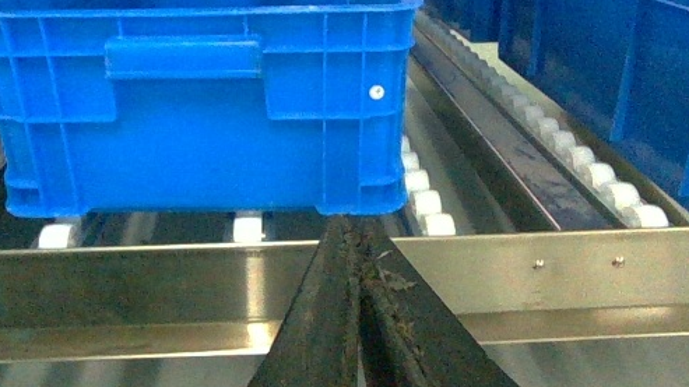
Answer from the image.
Along the tool's pointing axis, how far past the tip is the blue crate seen at column 193, row 73, in centimeters?
Approx. 25.5 cm.

vertical distance from gripper axis to the rail seen at column 48, row 303 (gripper frame), in centimeters?
A correction of 23.9 cm down.

